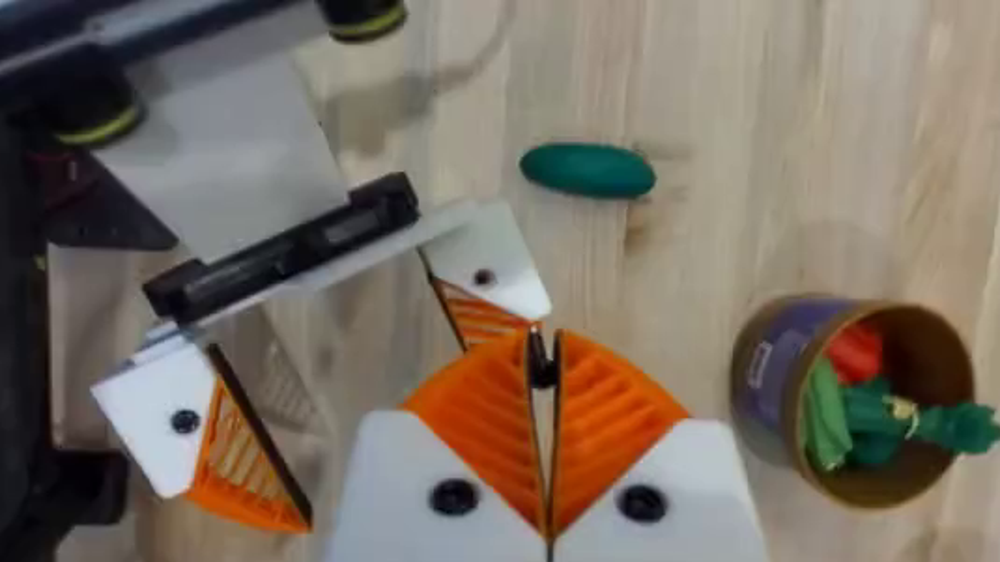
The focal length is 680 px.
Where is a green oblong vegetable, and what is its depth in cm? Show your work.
Pixel: (584, 168)
Edge pixels: (520, 164), (654, 175)
Span in pixels = √((654 − 520)² + (175 − 164)²) = 134 px
Real span ≈ 8.8 cm
Depth = focal length × real span ÷ span in pixels = 680 × 8.8 ÷ 134 = 44.7 cm
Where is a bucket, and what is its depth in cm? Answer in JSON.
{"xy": [787, 335], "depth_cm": 45.8}
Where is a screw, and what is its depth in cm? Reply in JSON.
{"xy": [184, 421], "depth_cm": 26.1}
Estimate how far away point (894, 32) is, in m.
0.505
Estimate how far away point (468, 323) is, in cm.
28.7
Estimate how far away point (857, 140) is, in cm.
51.3
